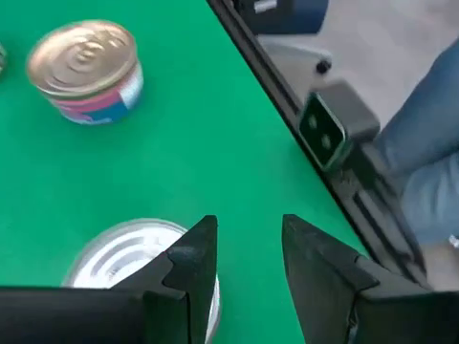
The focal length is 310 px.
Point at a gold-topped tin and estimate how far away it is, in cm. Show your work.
Location: (87, 69)
Opposite edges: (55, 31), (129, 109)
Span in pixels = √((129 - 55)² + (109 - 31)²) = 108 px
Actual span ≈ 9.0 cm
Distance from the camera = focal length × actual span / span in pixels = 310 × 9.0 / 108 = 25.8 cm
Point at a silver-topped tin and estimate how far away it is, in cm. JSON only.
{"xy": [129, 263], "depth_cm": 17.0}
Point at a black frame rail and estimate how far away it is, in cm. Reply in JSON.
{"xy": [279, 96], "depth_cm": 26.5}
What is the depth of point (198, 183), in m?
0.230
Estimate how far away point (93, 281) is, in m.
0.166
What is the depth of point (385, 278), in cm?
6.3
